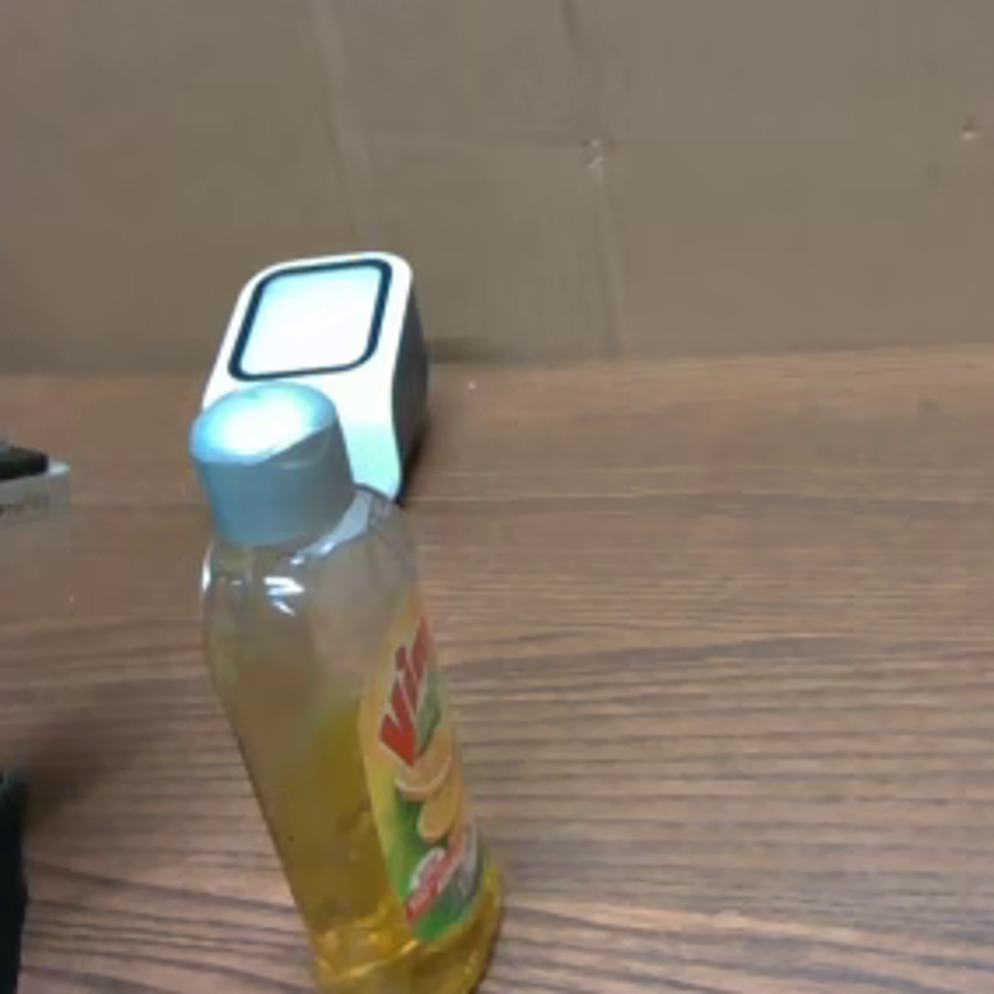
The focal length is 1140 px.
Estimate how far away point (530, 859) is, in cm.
32.9
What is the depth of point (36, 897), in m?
0.339
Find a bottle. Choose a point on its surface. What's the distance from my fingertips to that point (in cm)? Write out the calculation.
Where the fingertips would meet: at (617, 816), depth ~ 9.5 cm
Bottle: at (316, 621), depth ~ 24.2 cm
Forward = object depth - fingertip depth = 24.2 - 9.5 = 14.7 cm
Right of the fingertips ~ -6.4 cm
Down from the fingertips ~ 1.2 cm
Distance = sqrt(forward**2 + right**2 + down**2) = sqrt(14.7**2 + (-6.4)**2 + 1.2**2) = 16.1 cm
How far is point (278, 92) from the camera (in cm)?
63.7
